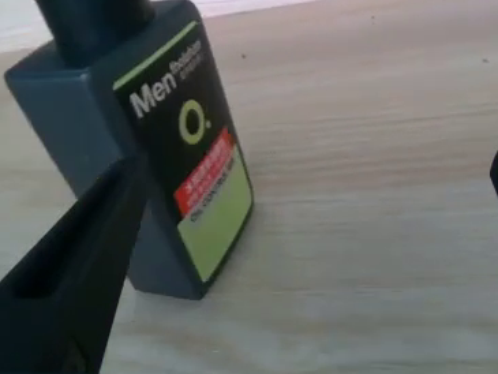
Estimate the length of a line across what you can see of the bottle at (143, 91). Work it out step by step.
Actual span ≈ 6.6 cm
Edges: (48, 151), (210, 51)
Span in pixels = √((210 − 48)² + (151 − 51)²) = 190 px
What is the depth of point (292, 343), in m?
0.149
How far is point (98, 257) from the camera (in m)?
0.089
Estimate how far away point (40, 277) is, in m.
0.081
